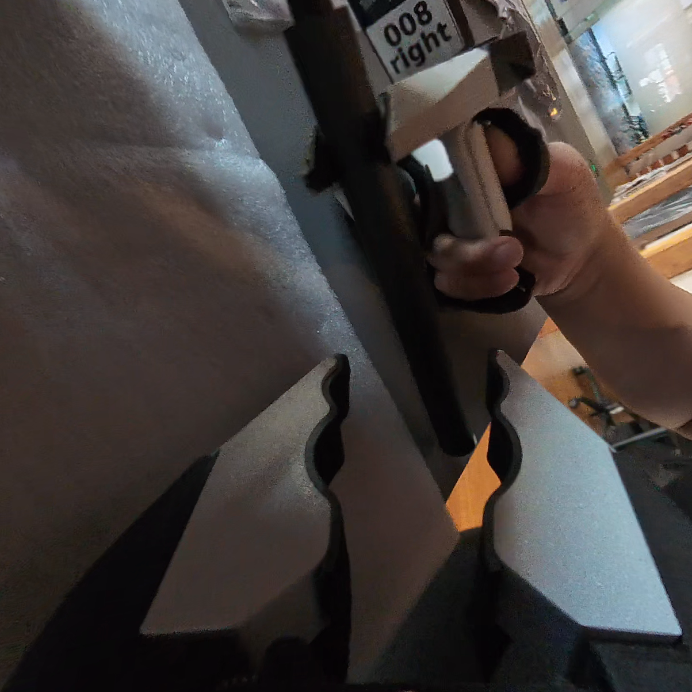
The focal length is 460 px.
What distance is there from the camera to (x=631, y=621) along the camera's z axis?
0.053 m

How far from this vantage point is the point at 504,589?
63 millimetres

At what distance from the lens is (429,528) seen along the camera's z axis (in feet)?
0.577

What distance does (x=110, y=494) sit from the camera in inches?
4.44

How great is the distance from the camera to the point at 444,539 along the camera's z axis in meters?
0.179

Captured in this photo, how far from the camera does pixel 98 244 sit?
13.8cm

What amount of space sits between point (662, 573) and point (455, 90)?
129mm

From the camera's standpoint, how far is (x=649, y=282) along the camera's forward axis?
27.3 cm

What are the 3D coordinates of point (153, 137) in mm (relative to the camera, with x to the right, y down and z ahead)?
(-57, -63, 166)

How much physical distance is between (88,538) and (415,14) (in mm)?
251

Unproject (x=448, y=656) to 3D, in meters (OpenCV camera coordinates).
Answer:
(0.038, 0.115, 0.154)

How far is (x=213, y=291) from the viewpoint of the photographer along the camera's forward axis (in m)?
0.156

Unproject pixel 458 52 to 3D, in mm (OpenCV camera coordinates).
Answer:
(59, -142, 240)

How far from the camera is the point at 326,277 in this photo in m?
0.197
